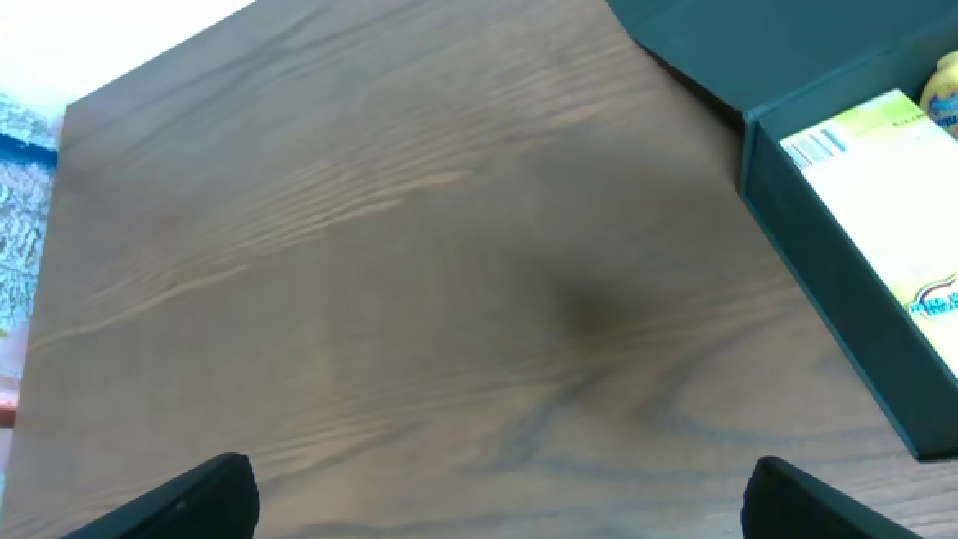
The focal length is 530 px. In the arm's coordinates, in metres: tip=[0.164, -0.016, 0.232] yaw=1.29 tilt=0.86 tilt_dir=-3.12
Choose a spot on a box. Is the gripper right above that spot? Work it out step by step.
Box: pixel (783, 59)
Where the gripper would land: (630, 491)
Error right in the picture ≈ 0.125 m
Error up in the picture ≈ 0.278 m
Picture right, in the arm's axes = (cos(yaw), sin(yaw)) = (cos(1.29), sin(1.29)) = (0.277, 0.961)
Picture up, in the arm's axes = (-sin(yaw), cos(yaw)) = (-0.961, 0.277)
Move = error right × picture right + error up × picture up = 0.125 × (0.277, 0.961) + 0.278 × (-0.961, 0.277) = (-0.233, 0.197) m
Goal = tip + move = (0.164, -0.016) + (-0.233, 0.197) = (-0.069, 0.181) m
Distance to move = √((-0.233)² + 0.197²) = 0.305 m
Lined up (within 0.02 m)? 0.305 ≥ 0.02, so no
